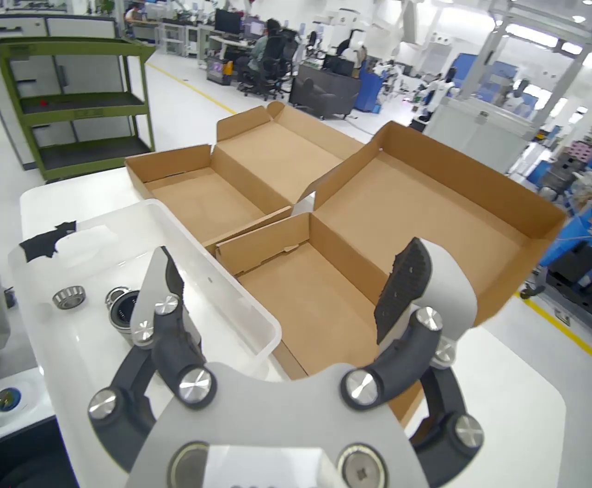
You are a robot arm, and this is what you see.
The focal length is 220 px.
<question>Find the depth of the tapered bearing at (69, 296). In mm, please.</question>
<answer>~284 mm</answer>
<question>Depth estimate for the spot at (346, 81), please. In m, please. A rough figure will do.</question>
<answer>~3.07 m</answer>
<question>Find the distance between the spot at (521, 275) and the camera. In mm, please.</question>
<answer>~267 mm</answer>
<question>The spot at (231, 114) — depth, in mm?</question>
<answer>~2658 mm</answer>
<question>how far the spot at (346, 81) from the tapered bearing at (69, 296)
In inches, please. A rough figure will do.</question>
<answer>~148 in</answer>
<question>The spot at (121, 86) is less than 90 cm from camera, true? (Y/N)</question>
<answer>N</answer>
